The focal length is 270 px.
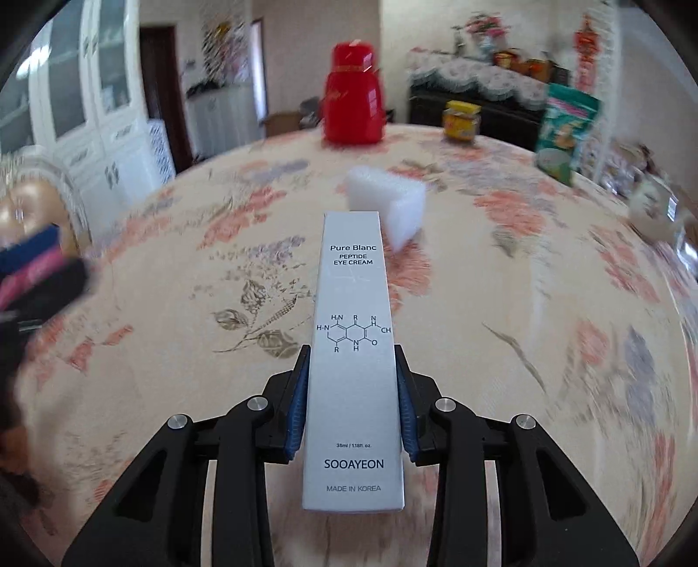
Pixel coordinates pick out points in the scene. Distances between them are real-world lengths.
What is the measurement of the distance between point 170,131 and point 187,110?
365 millimetres

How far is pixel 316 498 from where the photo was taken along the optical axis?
6.7cm

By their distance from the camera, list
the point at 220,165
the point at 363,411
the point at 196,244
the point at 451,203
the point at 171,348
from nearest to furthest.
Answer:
the point at 363,411 < the point at 171,348 < the point at 196,244 < the point at 451,203 < the point at 220,165

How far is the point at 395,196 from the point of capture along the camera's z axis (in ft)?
0.750

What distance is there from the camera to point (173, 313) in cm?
18.9

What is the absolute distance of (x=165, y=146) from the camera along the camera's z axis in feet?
5.159

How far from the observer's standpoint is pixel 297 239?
0.849 feet

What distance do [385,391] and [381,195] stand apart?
0.623 ft

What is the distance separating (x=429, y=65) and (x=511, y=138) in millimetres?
893

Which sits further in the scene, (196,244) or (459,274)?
(196,244)

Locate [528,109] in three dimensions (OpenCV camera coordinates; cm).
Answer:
(151.7, -153.6, 154.1)

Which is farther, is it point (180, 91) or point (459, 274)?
point (180, 91)

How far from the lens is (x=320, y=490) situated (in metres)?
0.069

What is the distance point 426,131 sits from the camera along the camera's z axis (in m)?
0.646

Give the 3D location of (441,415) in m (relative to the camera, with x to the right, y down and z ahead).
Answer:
(0.027, 0.038, 0.070)

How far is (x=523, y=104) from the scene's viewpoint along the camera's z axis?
60.15 inches

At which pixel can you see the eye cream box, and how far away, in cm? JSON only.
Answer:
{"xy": [354, 349], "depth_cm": 10.5}

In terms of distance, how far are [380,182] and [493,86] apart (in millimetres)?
2303
